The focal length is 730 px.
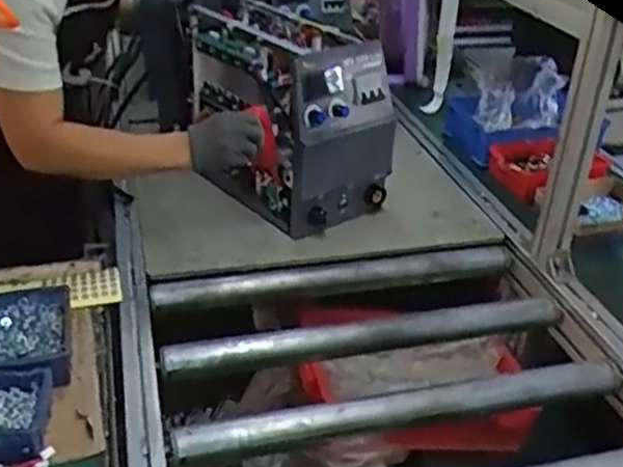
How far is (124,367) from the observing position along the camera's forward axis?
3.155 ft

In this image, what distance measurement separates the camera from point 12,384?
0.825 m

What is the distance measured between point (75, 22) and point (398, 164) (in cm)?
71.3

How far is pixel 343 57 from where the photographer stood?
1184 millimetres

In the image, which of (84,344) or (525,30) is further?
(525,30)

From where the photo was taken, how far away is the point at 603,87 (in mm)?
1047

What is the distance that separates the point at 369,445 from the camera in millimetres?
1130

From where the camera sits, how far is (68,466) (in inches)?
30.63

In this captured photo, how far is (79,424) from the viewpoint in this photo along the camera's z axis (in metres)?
0.822

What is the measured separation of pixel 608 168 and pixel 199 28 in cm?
86.6

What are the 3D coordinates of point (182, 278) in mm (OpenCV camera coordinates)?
(-212, 74, 1195)

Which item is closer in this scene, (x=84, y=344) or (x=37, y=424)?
(x=37, y=424)

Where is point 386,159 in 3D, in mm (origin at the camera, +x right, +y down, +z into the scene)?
(137, -135, 1319)

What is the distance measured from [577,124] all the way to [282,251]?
0.524 m

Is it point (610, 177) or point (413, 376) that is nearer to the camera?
point (413, 376)

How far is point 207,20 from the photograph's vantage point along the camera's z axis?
1.438 metres

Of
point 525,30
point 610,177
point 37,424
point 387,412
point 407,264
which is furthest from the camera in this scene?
point 525,30

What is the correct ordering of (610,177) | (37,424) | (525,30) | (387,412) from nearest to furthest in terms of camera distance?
(37,424) < (387,412) < (610,177) < (525,30)

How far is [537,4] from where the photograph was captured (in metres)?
1.233

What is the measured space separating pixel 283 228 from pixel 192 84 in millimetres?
422

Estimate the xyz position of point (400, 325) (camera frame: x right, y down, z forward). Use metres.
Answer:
(0.132, 0.137, 1.084)

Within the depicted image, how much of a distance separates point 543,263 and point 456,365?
0.815 ft

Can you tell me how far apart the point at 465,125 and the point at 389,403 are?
2.823 feet
